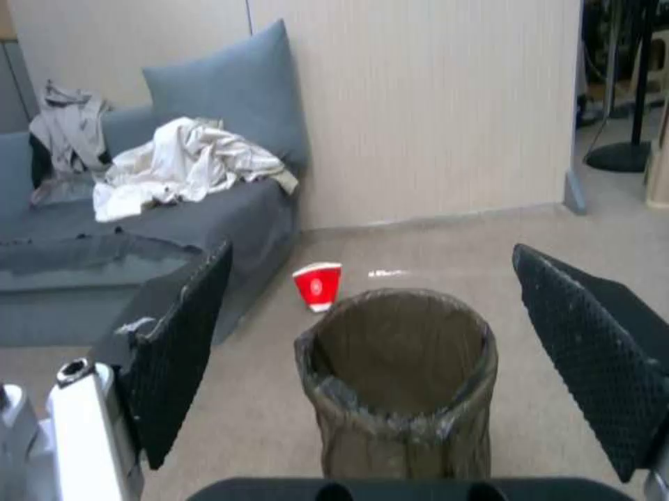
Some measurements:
(1) How far apart are the spot at pixel x=568, y=224 and the can seen at x=397, y=390 in real space, point to point in cm?
Solution: 108
(2) Give the depth of the can seen at x=397, y=390 relative to the camera. In cm, please.
Solution: 58
(3) please estimate depth for the spot at pixel x=102, y=107
In cm, please.
Solution: 157
